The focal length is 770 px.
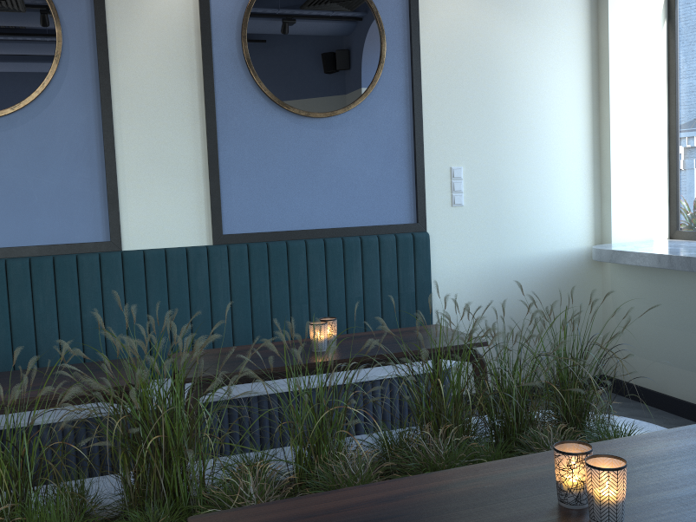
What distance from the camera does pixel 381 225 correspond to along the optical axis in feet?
15.1

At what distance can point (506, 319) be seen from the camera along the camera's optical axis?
4.94 m

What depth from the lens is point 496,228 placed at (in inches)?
192

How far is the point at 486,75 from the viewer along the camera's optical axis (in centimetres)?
477

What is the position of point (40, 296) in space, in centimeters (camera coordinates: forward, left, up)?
(393, 156, -18)

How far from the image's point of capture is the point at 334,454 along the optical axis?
90.8 inches

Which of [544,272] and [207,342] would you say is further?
[544,272]

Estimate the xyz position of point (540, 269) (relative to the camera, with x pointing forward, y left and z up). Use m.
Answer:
(5.00, -1.26, -0.05)

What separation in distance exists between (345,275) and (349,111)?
96cm

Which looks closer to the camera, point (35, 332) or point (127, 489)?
point (127, 489)

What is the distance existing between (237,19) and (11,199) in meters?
1.53

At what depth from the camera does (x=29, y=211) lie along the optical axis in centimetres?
396

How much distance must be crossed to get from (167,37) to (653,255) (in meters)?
2.91

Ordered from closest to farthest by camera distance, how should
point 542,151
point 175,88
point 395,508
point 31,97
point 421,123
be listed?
point 395,508, point 31,97, point 175,88, point 421,123, point 542,151

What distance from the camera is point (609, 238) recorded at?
199 inches

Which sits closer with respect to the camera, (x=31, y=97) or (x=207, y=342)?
(x=207, y=342)

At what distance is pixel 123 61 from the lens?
13.3 ft

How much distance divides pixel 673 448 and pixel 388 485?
2.36 feet

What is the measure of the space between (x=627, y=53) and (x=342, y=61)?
194cm

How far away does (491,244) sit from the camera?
4.86m

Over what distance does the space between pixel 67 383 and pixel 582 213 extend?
350 centimetres

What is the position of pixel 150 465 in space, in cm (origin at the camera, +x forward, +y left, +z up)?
(217, 55, -57)

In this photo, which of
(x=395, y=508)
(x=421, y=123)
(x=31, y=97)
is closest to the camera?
(x=395, y=508)
